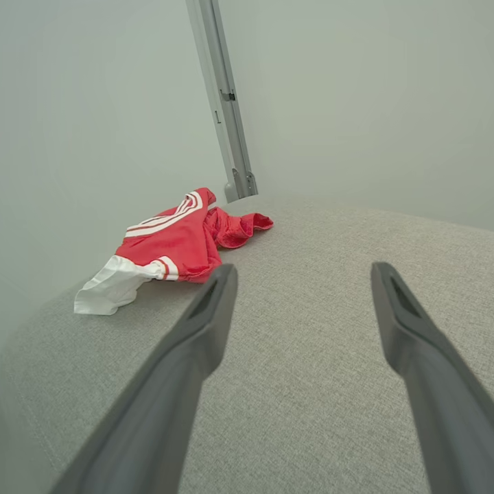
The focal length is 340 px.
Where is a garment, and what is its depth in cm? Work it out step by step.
Position in the image: (189, 244)
Edge pixels: (74, 306), (233, 217)
Size in pixels = √((233 - 74)² + (306 - 217)²) = 182 px
Physical size ≈ 23.0 cm
Depth = focal length · physical size / size in pixels = 340 · 23.0 / 182 = 43.0 cm
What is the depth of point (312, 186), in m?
1.049
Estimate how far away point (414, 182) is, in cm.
83.3
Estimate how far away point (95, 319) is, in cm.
39.5
